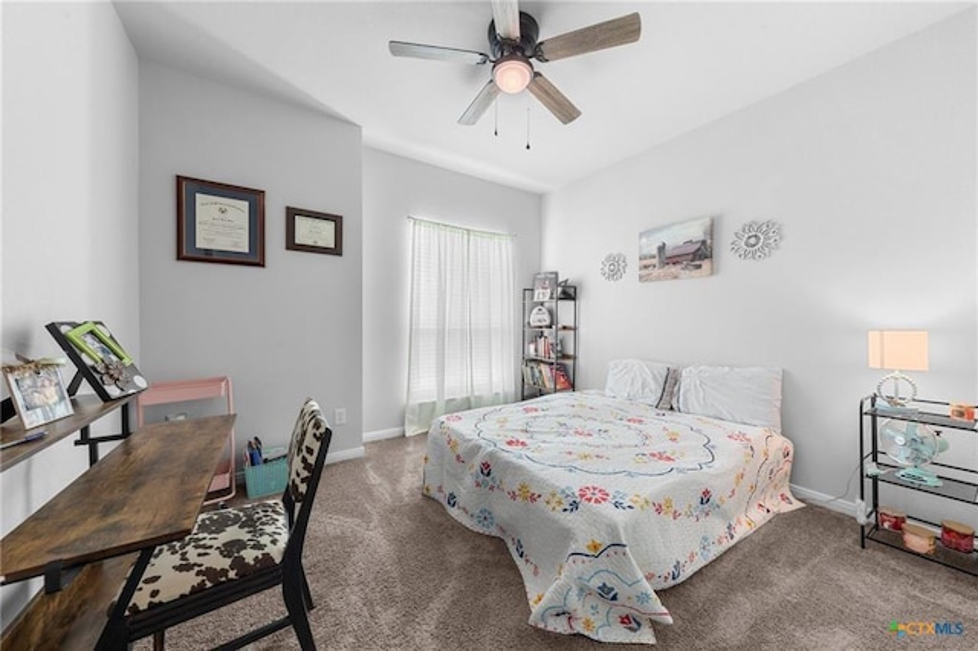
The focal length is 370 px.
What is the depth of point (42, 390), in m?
0.91
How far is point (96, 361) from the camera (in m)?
1.17
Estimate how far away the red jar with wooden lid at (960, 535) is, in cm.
178.7
